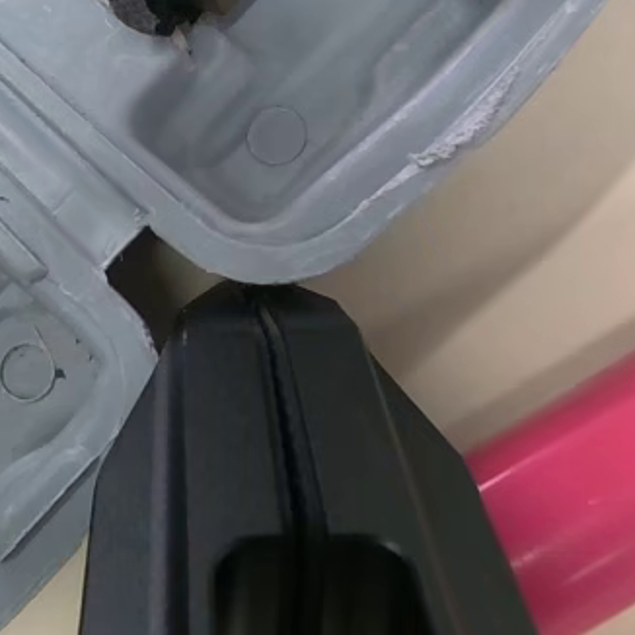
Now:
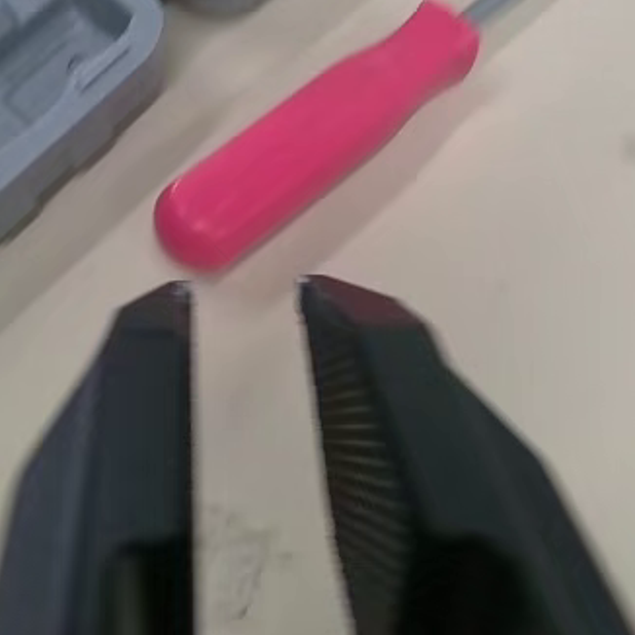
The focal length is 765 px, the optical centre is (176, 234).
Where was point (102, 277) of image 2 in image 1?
out of view
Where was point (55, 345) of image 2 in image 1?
out of view
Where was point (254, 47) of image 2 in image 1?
hidden
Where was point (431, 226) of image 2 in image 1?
out of view
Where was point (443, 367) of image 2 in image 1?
on the gripper
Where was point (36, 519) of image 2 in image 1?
on the gripper
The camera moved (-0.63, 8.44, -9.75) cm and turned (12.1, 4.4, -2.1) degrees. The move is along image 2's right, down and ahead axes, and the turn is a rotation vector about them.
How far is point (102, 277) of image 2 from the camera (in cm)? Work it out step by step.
Match in image 1: out of view, so can't triangulate
Depth ~ 17.3 cm
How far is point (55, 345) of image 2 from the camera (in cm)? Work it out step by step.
Match in image 1: out of view, so can't triangulate
Depth ~ 16.6 cm
